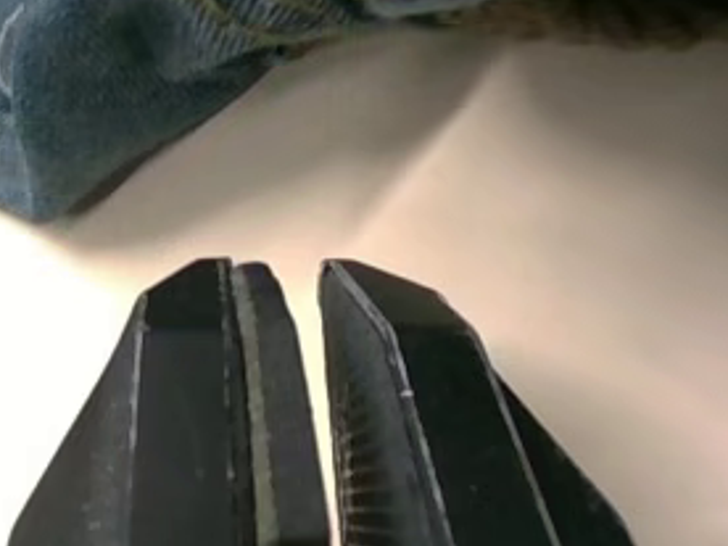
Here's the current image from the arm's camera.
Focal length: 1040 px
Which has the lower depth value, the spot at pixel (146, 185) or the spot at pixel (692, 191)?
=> Closer: the spot at pixel (692, 191)
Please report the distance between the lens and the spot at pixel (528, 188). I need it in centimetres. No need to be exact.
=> Maybe 12 centimeters.
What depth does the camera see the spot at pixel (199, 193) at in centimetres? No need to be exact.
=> Its depth is about 17 centimeters.
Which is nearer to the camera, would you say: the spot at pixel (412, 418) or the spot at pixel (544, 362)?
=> It looks like the spot at pixel (412, 418) is nearer.
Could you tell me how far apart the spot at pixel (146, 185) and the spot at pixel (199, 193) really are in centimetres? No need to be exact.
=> About 2 centimeters, straight-line.
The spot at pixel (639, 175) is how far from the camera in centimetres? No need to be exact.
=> Looks like 11 centimeters.
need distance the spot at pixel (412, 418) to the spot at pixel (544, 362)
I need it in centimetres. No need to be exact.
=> Approximately 5 centimeters.
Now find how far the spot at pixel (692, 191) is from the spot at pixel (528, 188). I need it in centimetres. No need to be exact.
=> Looks like 2 centimeters.
